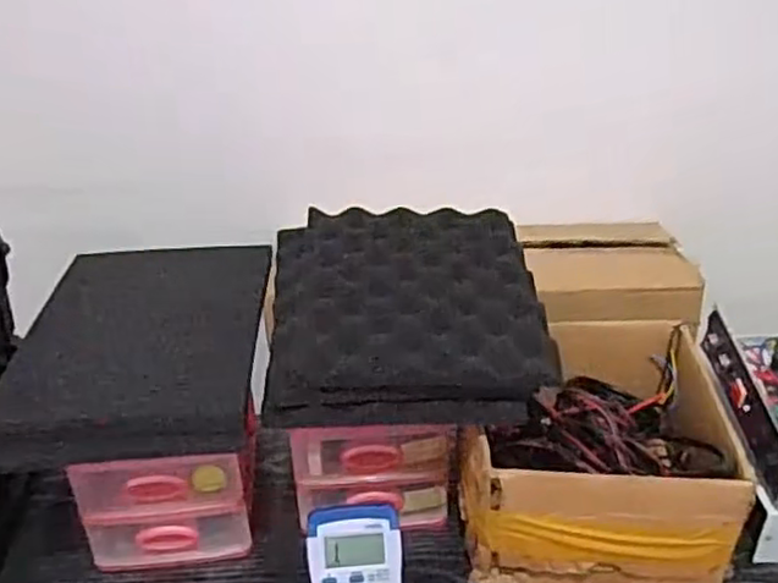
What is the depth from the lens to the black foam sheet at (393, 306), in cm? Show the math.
Edge pixels: (268, 348), (557, 350)
Real size parallel to the image plane ~ 24.2 cm
Apparent size = sqrt((557 - 268)**2 + (350 - 348)**2) = 289 px
Focal length ~ 780 px
Depth = focal length * real size / apparent size = 780 * 24.2 / 289 = 65.3 cm
